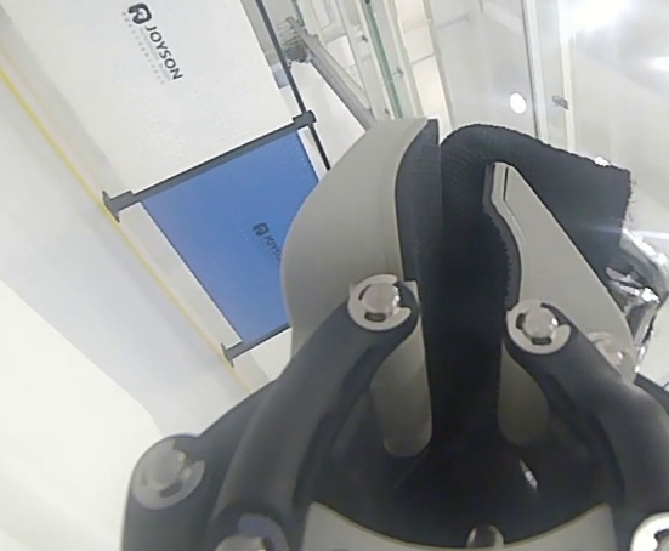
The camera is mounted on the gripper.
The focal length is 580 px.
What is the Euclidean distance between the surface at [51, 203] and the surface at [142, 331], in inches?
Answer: 30.0 inches
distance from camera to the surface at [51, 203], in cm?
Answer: 275.1 centimetres
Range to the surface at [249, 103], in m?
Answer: 3.215 metres
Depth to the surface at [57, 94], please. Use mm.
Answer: 3007 millimetres
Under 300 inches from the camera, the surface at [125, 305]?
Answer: yes
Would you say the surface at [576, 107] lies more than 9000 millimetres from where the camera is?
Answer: no
